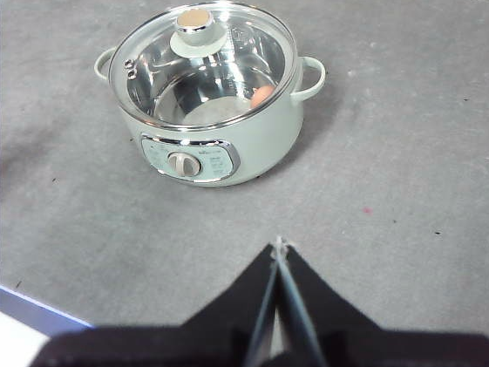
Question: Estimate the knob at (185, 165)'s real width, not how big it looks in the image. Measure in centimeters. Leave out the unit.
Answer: 3.8

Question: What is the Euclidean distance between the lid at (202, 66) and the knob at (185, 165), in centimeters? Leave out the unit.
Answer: 18.9

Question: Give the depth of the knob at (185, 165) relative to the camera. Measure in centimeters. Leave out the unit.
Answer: 47.3

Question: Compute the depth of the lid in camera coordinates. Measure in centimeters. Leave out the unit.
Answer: 58.8

